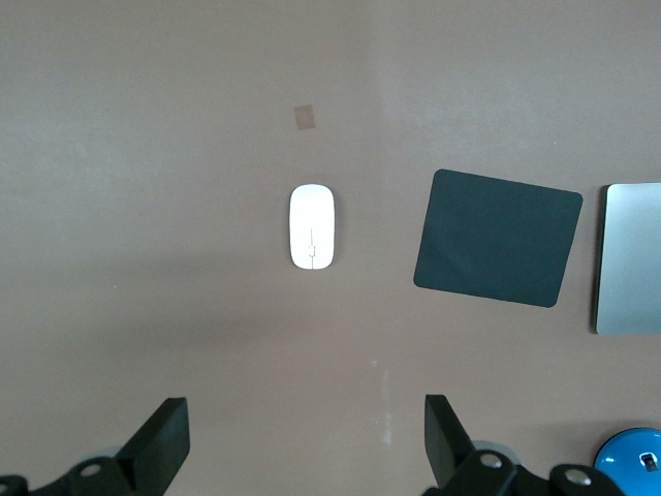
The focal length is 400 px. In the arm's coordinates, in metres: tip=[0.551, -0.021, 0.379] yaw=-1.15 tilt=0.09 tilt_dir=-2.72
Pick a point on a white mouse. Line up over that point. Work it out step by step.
White mouse: pixel (311, 206)
Where the gripper would land: (326, 250)
Gap right in the image ≈ -0.018 m
Gap up in the image ≈ 0.058 m
Image right, in the arm's axes = (cos(yaw), sin(yaw)) = (cos(-1.15), sin(-1.15)) = (0.408, -0.913)
Image up, in the arm's axes = (-sin(yaw), cos(yaw)) = (0.913, 0.408)
Move = gap right × image right + gap up × image up = -0.018 × (0.408, -0.913) + 0.058 × (0.913, 0.408) = (0.046, 0.040) m
Target = tip + move = (0.551, -0.021) + (0.046, 0.040) = (0.597, 0.019) m
Length of the move = √(0.046² + 0.040²) = 0.061 m
Lined up before the move (within 0.02 m)? 0.061 ≥ 0.02, so no
